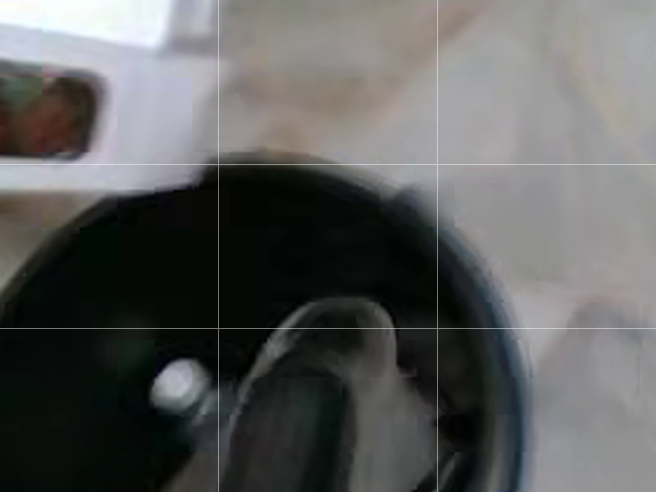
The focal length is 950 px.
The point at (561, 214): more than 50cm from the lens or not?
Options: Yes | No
Yes
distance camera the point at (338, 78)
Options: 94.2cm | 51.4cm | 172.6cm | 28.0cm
94.2cm
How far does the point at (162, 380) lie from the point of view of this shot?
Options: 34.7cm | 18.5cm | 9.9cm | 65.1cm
65.1cm
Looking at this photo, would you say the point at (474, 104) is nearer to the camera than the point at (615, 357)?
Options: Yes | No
No
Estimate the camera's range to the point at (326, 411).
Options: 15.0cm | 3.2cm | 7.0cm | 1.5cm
7.0cm
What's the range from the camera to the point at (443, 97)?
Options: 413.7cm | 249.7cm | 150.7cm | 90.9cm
90.9cm
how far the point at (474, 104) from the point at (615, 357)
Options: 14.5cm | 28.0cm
28.0cm
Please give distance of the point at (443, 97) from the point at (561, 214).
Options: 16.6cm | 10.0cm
16.6cm
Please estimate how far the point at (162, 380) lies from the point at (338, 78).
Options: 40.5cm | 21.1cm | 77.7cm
40.5cm
